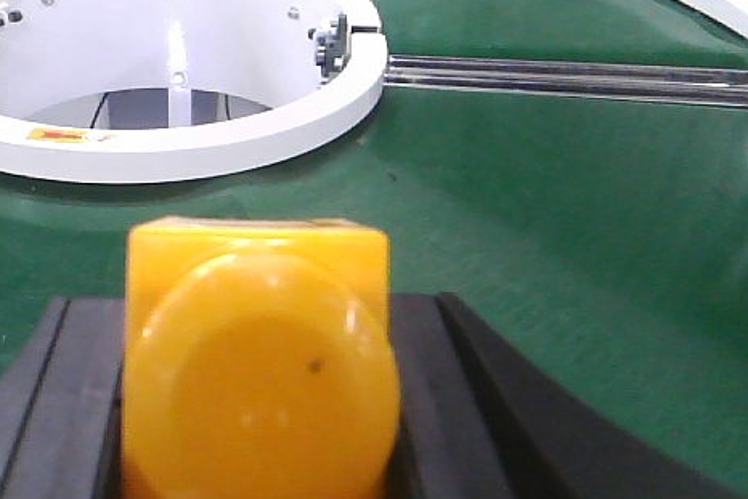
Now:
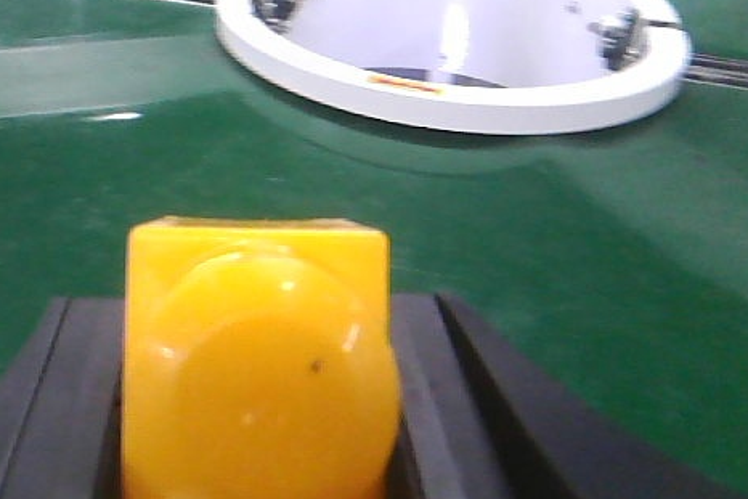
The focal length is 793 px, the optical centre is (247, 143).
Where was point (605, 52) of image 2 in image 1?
[319, 61]
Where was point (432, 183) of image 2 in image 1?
[102, 255]
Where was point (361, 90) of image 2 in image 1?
[21, 149]
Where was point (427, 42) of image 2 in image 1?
[158, 61]
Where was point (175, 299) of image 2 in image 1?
moved
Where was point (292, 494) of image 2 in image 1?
moved
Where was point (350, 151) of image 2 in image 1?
[10, 227]
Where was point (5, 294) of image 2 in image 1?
out of view
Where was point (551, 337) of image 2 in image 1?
hidden
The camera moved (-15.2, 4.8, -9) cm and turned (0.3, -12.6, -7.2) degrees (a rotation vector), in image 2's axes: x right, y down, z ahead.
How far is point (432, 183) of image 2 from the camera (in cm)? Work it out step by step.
In image 1: (102, 255)
Lens distortion: small
Without the rotation = (102, 255) rotated by (-0.3, 12.6, 7.2) degrees = (265, 249)
Parallax in x = 265 - 432 = -167 px
Pixels from centre = 265 - 247 = 18 px
Depth = (focal length × move right - pixels from centre × move ahead) / parallax = (793 × (-15.2) - 18 × (-9)) / (-167) = (-12053.6 - (-162)) / (-167) = -11891.6 / (-167) = 71.2 cm
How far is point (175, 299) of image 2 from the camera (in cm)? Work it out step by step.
In image 1: it moved, so can't triangulate
Estimated depth ≈ 9.3 cm
